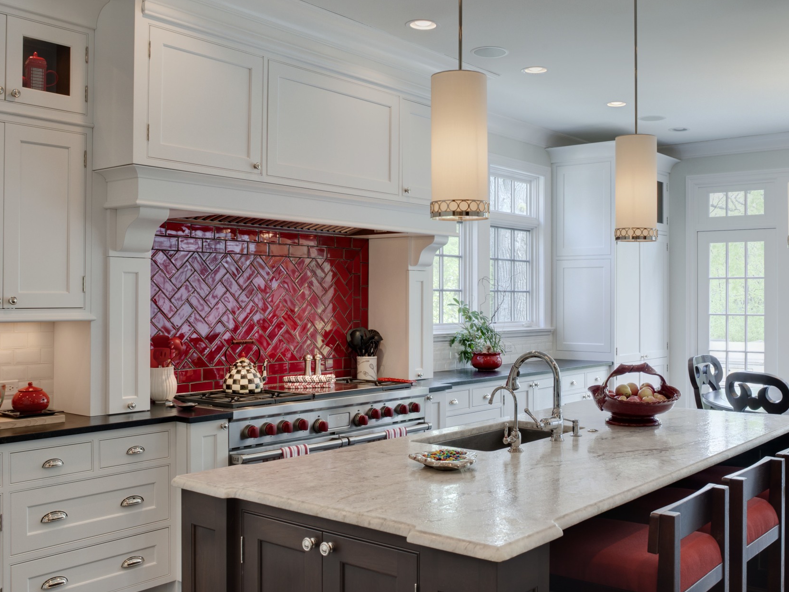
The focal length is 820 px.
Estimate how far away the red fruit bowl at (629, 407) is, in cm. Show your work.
Edges: (591, 393), (680, 393)
Physical size ≈ 37.4 cm
Apparent size = 680 − 591 = 89 px
Depth = focal length × physical size / apparent size = 820 × 37.4 / 89 = 344.6 cm
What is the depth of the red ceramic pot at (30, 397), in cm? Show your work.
Edges: (11, 398), (50, 398)
Physical size ≈ 16.0 cm
Apparent size = 50 − 11 = 39 px
Depth = focal length × physical size / apparent size = 820 × 16.0 / 39 = 336.4 cm
